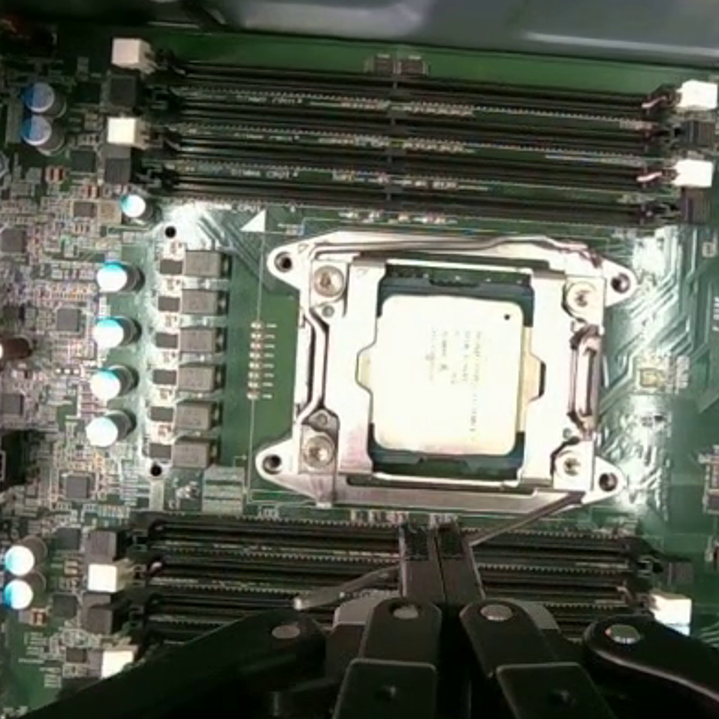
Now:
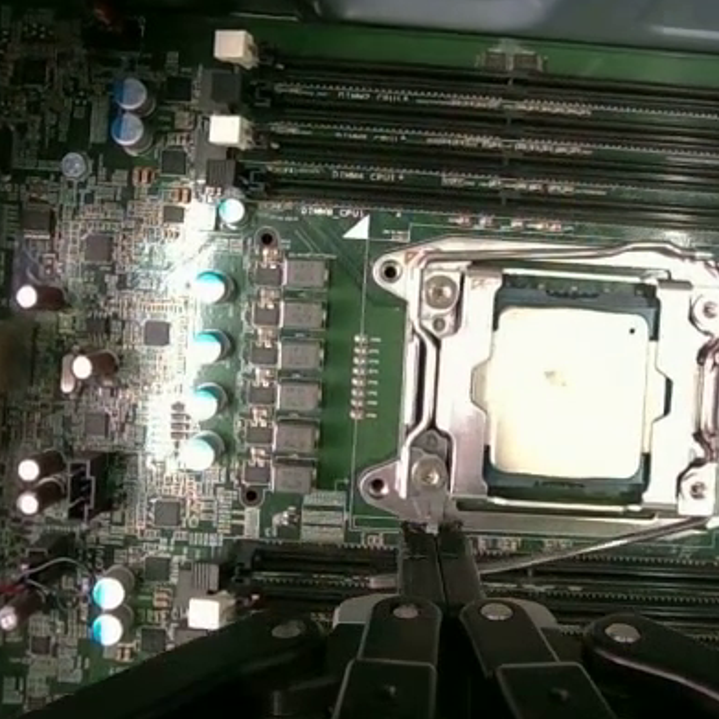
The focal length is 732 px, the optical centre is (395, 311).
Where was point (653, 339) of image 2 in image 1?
[528, 325]
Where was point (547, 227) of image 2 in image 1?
[431, 220]
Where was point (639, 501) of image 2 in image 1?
[515, 476]
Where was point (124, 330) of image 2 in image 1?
[37, 316]
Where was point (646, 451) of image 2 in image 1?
[521, 430]
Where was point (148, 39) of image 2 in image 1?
[60, 46]
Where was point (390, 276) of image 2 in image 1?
[285, 267]
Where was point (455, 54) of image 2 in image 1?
[345, 59]
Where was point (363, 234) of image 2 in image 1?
[259, 227]
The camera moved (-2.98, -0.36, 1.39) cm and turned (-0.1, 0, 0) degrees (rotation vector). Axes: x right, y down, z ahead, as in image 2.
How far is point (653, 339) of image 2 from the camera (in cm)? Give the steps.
Same point in image 1: (528, 325)
Lens distortion: small
With the camera's turn undone = (528, 325) rotated by (0.1, 0, 0) degrees = (528, 324)
Shift in x = 528 - 653 = -125 px
Pixels from centre = 528 - 395 = 133 px
Depth = (focal length * move right - pixels from centre * move ahead) / shift = (732 * (-2.98) - 133 * 1.39) / (-125) = (-2181.36 - 184.87) / (-125) = -2366.23 / (-125) = 18.9 cm
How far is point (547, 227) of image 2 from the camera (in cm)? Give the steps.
Same point in image 1: (431, 220)
Lens distortion: small
With the camera's turn undone = (431, 220) rotated by (0.1, 0, 0) degrees = (431, 219)
Shift in x = 431 - 547 = -116 px
Pixels from centre = 431 - 395 = 36 px
Depth = (focal length * move right - pixels from centre * move ahead) / shift = (732 * (-2.98) - 36 * 1.39) / (-116) = (-2181.36 - 50.04) / (-116) = -2231.4 / (-116) = 19.2 cm
